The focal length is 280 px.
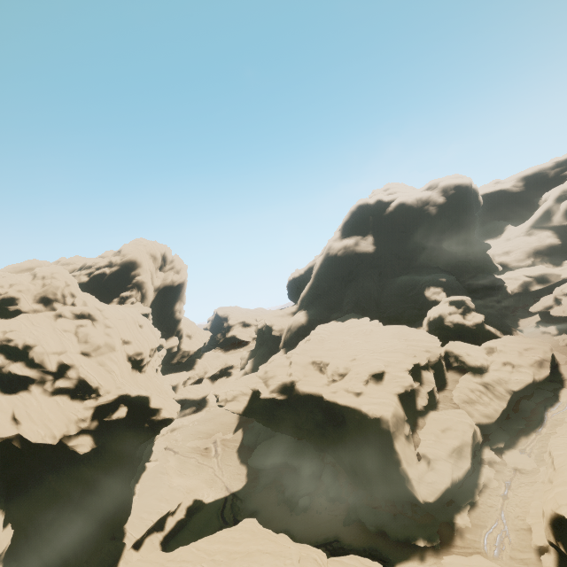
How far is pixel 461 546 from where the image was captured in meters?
25.1

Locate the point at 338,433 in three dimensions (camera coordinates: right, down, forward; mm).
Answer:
(7007, 19003, 35875)

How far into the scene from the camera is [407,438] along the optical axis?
32.3 m

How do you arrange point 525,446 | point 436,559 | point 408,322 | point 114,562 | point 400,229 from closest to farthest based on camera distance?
1. point 436,559
2. point 525,446
3. point 114,562
4. point 408,322
5. point 400,229

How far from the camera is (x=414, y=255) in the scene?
227 feet

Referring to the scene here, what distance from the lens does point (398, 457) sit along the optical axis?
30625 mm

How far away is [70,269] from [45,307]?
2839 cm

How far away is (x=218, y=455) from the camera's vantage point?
59.0m

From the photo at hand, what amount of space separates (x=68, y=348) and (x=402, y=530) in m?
48.5

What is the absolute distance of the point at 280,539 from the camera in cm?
2759

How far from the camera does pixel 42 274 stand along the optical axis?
53.3m

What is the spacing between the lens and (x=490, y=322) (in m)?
48.1

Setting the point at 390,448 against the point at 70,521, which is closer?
the point at 390,448

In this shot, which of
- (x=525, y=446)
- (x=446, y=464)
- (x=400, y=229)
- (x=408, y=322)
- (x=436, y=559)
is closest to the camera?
(x=436, y=559)

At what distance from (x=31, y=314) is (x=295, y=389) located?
44.9 metres

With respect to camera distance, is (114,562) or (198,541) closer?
(198,541)

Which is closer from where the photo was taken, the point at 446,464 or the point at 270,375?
the point at 446,464

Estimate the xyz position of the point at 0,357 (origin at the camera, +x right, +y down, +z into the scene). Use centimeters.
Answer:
(-3881, 1014, 3888)

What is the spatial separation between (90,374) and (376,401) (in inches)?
1549

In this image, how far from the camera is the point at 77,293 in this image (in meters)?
52.3

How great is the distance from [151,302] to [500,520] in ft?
243

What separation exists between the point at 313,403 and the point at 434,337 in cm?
2199

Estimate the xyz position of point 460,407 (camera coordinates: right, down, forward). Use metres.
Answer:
(22.31, 15.71, 35.78)
